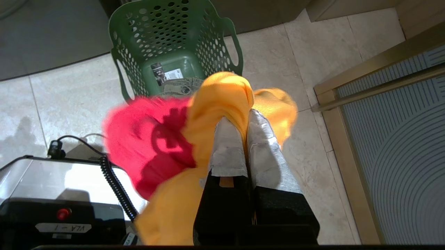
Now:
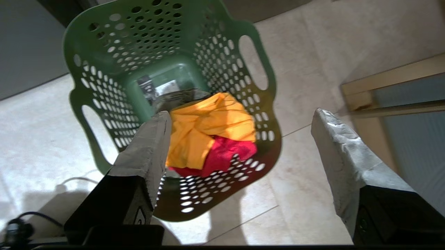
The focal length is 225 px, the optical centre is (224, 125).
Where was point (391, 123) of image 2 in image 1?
[349, 116]
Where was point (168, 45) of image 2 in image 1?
[177, 39]
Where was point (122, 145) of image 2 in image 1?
[136, 95]
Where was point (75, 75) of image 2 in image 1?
[114, 42]
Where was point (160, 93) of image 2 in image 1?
[167, 77]
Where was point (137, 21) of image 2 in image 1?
[157, 16]
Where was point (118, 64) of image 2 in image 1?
[139, 48]
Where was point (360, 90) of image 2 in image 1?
[326, 90]
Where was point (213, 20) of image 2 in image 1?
[209, 20]
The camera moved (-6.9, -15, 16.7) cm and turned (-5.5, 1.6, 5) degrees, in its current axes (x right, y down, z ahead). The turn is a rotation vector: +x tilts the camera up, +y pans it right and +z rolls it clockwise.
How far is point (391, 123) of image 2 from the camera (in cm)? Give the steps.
In image 1: (349, 116)
Lens distortion: small
With the camera's turn undone = (349, 116) rotated by (5.5, -1.6, -5) degrees = (340, 84)
Parallax in x = 340 - 391 = -51 px
Pixels from centre = 340 - 224 = 116 px
Depth = (focal length × move right - pixels from centre × move ahead) / parallax = (225 × (-6.9) - 116 × 16.7) / (-51) = (-1552.5 - 1937.2) / (-51) = -3489.7 / (-51) = 68.4 cm
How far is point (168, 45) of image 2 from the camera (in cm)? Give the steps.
In image 1: (177, 39)
Lens distortion: small
With the camera's turn undone = (177, 39) rotated by (5.5, -1.6, -5) degrees = (160, 18)
Parallax in y = 18 - 45 = -27 px
Pixels from centre = 18 - 125 = -107 px
Depth = (focal length × move down - pixels from centre × move ahead) / parallax = (225 × (-15) - (-107) × 16.7) / (-27) = (-3375 - (-1786.9)) / (-27) = -1588.1 / (-27) = 58.8 cm
